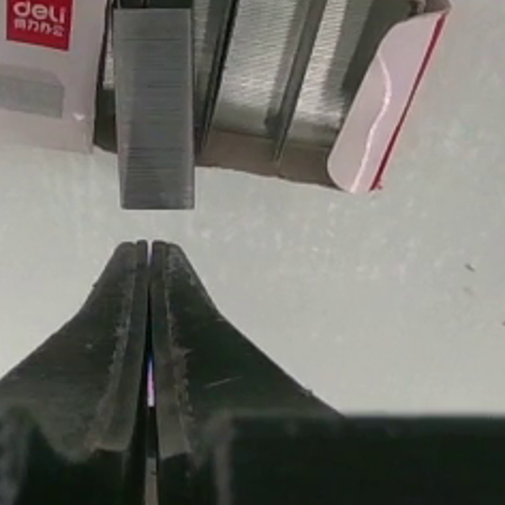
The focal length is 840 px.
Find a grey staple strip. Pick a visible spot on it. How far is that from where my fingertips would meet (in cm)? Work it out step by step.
Where the fingertips would meet: at (150, 260), depth ≈ 14.9 cm
Grey staple strip: at (155, 63), depth ≈ 13.6 cm
Forward = object depth − fingertip depth = 13.6 − 14.9 = -1.3 cm
Right of the fingertips ≈ 0.1 cm
Down from the fingertips ≈ -3.3 cm
Straight-line distance = √(forward² + right² + down²) = √((-1.3)² + 0.1² + (-3.3)²) = 3.5 cm
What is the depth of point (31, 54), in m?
0.135
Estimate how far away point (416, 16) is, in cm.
12.4
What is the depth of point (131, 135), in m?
0.145
